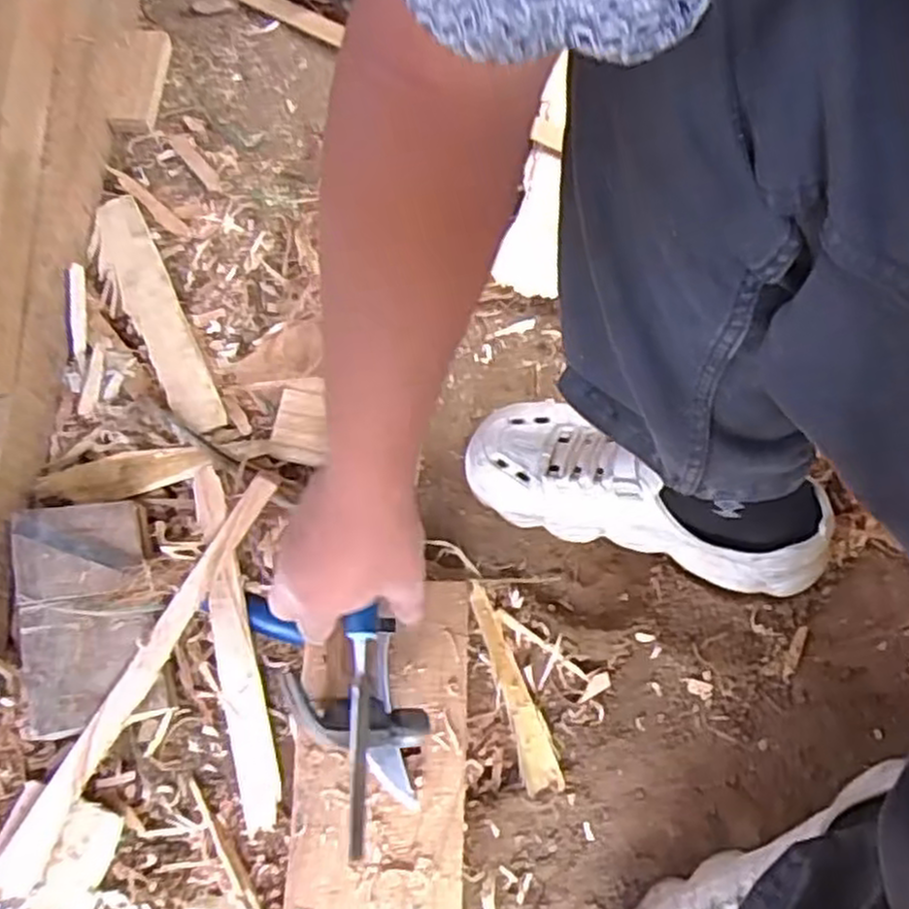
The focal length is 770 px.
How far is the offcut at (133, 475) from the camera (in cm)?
62.8
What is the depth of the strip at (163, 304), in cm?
69.3
